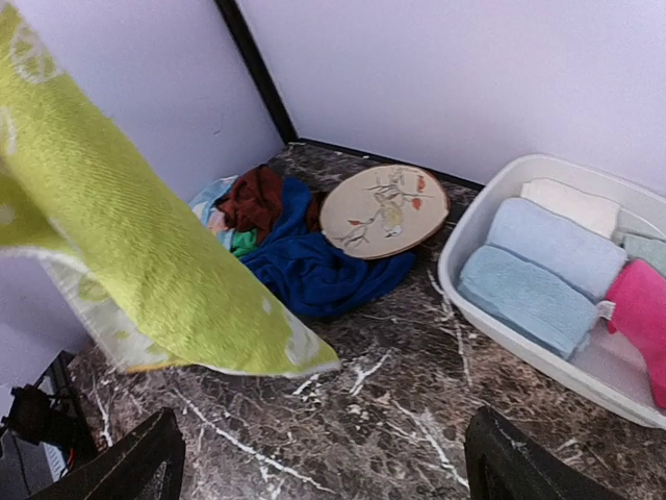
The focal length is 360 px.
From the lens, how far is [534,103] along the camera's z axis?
0.379m

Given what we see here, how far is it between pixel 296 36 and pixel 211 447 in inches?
26.80

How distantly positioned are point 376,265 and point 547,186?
0.261 m

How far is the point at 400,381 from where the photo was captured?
0.382 m

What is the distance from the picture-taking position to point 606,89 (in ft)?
0.953

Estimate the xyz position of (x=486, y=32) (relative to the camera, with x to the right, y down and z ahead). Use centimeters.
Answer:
(20.2, -27.0, 35.4)

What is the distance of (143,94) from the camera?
22.64 inches

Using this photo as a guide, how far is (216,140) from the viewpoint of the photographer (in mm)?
731

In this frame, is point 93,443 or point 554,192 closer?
point 554,192

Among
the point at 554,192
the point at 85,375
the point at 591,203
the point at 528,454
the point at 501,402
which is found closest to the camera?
the point at 528,454

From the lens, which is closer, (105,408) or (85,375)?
(105,408)

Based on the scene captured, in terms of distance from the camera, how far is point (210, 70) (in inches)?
25.72

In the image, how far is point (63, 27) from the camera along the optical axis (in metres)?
0.415

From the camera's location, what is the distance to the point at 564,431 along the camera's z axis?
278 mm

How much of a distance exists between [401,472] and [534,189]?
38.5 centimetres

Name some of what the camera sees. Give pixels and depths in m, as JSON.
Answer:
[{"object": "white basin", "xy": [468, 223], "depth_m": 0.397}, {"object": "oval disc", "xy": [384, 211], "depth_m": 0.545}]

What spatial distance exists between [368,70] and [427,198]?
0.771ft

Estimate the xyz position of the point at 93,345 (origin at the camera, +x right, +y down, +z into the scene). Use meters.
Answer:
(-0.452, 0.186, 0.584)
